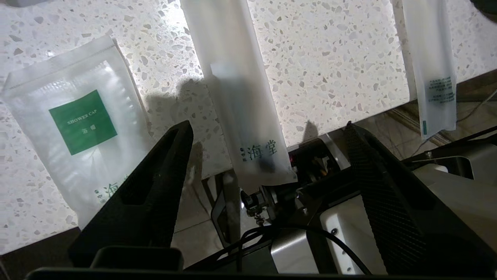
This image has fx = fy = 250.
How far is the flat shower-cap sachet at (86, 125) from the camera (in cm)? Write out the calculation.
Actual size ≈ 6.5 cm
Opposite edges: (38, 155), (137, 95)
Apparent size = √((137 − 38)² + (155 − 95)²) = 116 px
Depth = focal length × actual size ÷ apparent size = 250 × 6.5 ÷ 116 = 14.0 cm
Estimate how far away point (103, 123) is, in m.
0.142
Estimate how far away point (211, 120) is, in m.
0.164
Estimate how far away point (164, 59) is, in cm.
15.4
